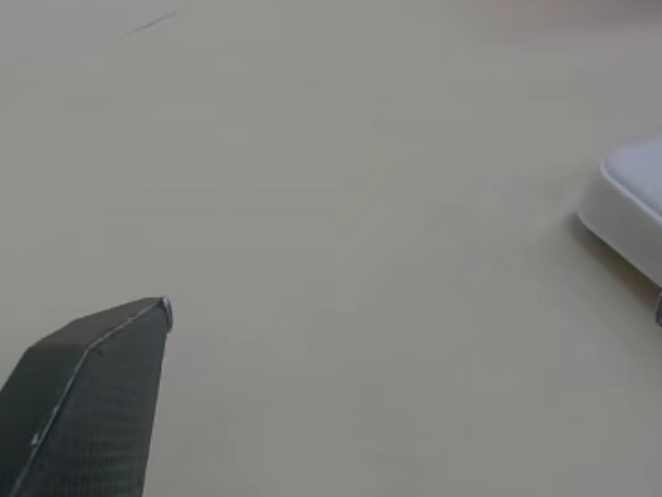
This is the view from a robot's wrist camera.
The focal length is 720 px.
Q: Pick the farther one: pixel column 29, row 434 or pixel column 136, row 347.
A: pixel column 136, row 347
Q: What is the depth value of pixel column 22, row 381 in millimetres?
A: about 70 millimetres
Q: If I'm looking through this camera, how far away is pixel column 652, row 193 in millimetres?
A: about 216 millimetres
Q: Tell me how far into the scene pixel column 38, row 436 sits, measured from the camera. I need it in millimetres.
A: about 63 millimetres
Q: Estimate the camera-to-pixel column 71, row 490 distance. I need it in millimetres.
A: about 67 millimetres
